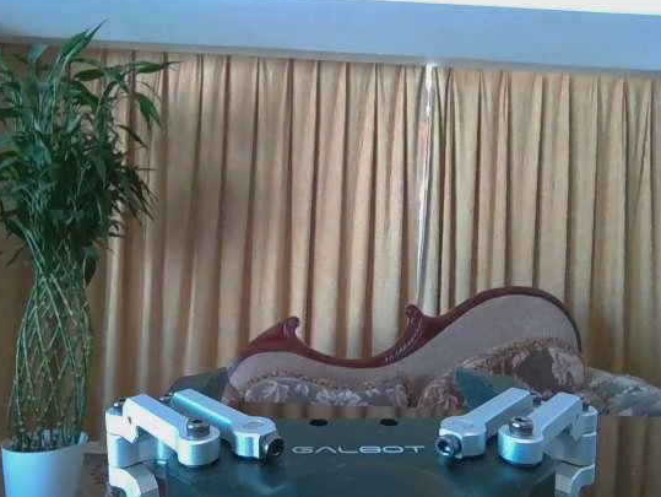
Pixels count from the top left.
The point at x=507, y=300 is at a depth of 2.29 metres.
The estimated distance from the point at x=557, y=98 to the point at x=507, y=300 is 1.43 metres.
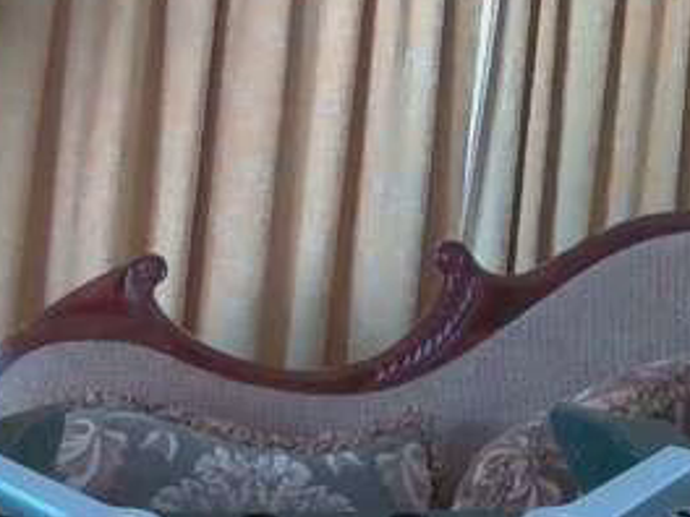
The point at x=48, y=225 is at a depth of 2.36 metres.
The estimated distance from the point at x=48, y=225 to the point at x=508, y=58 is 1.16 metres.
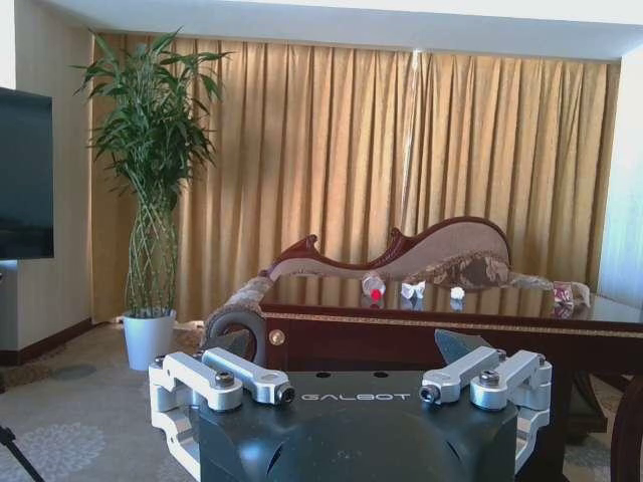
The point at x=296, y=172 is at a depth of 3.19 metres.
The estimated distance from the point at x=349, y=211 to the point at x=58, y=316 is 2.31 metres.
